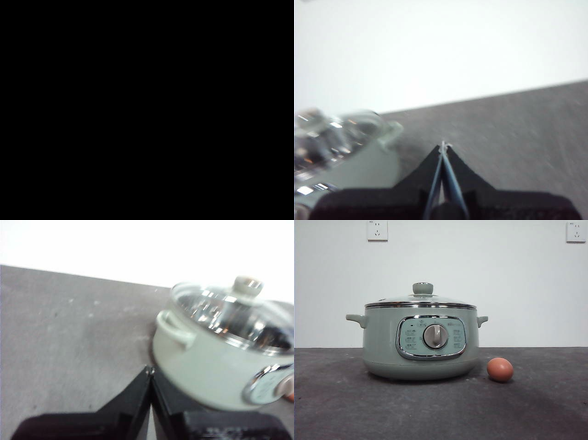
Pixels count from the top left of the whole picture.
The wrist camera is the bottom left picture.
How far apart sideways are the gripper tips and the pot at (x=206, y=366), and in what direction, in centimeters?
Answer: Right 8.1 cm.
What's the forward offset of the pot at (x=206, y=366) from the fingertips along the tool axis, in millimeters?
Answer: Roughly 149 mm.
